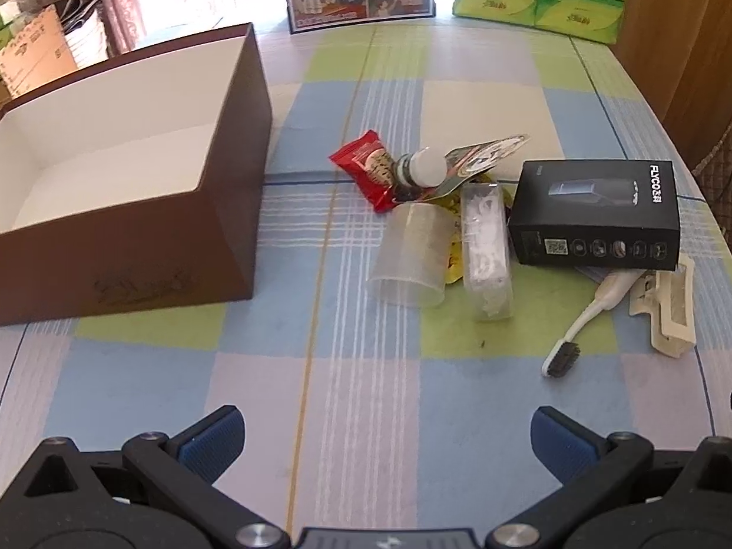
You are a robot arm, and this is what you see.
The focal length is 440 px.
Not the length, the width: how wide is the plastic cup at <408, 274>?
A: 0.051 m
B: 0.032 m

A: 0.051 m

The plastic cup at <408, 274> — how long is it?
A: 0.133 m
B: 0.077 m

B: 0.077 m

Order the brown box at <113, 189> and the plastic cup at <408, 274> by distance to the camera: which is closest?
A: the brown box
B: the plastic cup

B: the plastic cup

